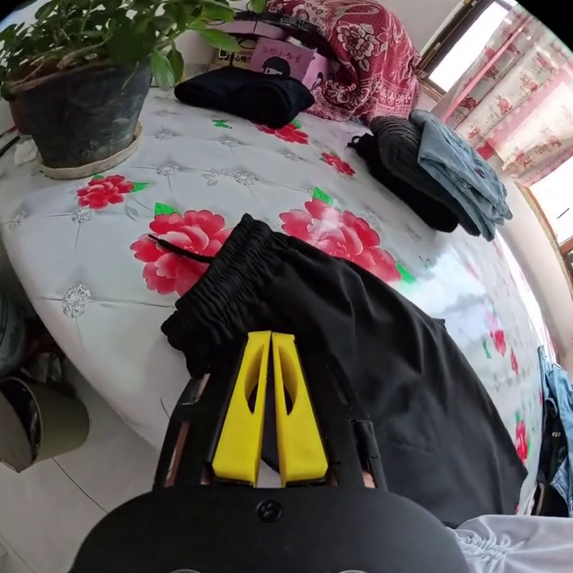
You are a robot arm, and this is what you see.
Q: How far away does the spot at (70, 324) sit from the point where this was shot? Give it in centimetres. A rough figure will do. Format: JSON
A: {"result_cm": 15}
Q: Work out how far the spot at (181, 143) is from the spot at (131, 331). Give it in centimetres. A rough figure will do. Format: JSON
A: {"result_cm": 35}
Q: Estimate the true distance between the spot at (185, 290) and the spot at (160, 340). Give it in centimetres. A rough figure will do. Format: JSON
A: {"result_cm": 6}
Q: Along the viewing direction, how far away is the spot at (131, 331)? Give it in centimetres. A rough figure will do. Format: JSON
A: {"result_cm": 17}
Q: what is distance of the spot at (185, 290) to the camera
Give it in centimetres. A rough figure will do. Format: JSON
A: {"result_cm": 21}
